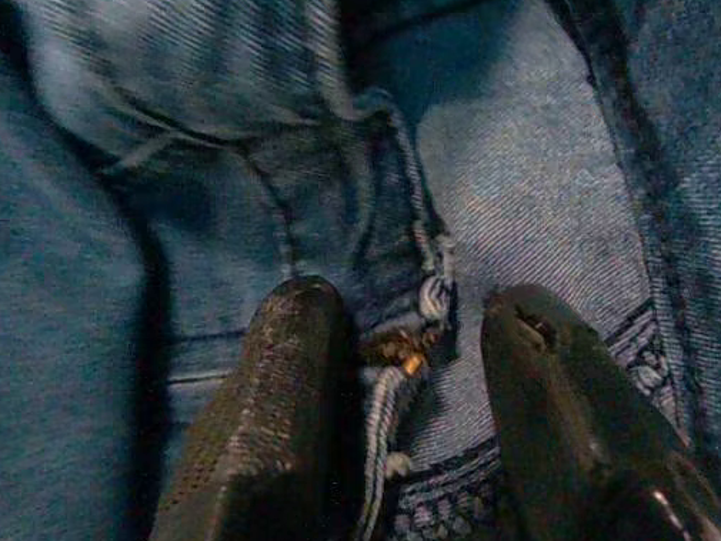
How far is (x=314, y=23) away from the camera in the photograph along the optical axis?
0.075 m

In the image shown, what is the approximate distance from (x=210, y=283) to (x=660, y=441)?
8.0cm

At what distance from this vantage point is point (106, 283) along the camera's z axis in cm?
10.5

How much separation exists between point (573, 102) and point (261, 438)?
0.261ft

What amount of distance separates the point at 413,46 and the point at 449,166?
0.076ft

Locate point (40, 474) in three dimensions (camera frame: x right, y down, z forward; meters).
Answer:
(-0.051, 0.033, 0.093)

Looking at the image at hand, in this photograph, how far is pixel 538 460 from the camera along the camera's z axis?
71 millimetres

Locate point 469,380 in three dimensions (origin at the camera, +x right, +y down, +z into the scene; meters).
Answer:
(0.019, 0.019, 0.100)

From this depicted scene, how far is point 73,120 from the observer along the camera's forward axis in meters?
0.096

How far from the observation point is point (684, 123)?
89mm

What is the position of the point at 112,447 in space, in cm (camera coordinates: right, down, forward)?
(-4.2, 3.0, 9.8)

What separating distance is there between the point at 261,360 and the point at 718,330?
7.0 cm

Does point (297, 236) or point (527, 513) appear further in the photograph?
point (297, 236)

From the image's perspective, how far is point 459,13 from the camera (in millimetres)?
106

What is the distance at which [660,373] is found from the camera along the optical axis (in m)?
0.095

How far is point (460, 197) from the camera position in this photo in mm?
104

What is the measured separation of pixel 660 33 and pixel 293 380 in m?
0.077

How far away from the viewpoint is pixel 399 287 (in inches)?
4.03

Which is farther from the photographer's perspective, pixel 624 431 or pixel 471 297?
pixel 471 297

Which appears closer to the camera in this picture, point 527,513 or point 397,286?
point 527,513

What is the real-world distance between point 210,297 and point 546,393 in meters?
0.066
